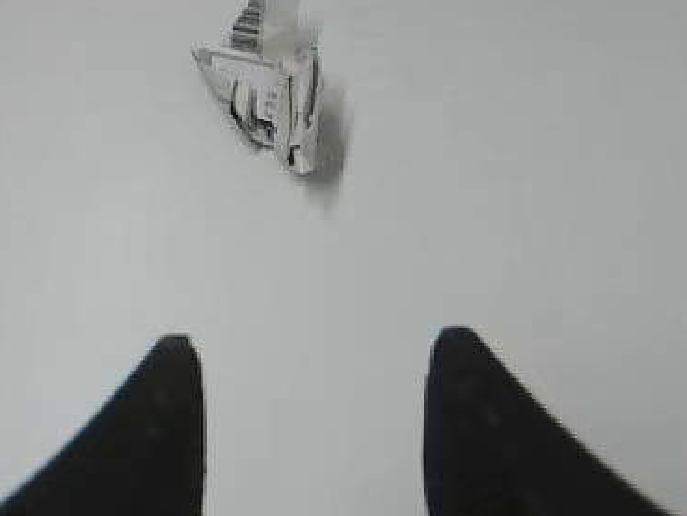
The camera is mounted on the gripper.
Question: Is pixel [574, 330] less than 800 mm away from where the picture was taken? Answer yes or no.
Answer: Yes

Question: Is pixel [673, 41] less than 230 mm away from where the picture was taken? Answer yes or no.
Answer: No

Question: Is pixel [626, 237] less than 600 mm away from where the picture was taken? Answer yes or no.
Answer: Yes

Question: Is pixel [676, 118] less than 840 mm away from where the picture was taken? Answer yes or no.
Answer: Yes

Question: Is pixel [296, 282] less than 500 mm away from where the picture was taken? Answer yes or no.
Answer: Yes

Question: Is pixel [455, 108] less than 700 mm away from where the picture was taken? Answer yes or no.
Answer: Yes

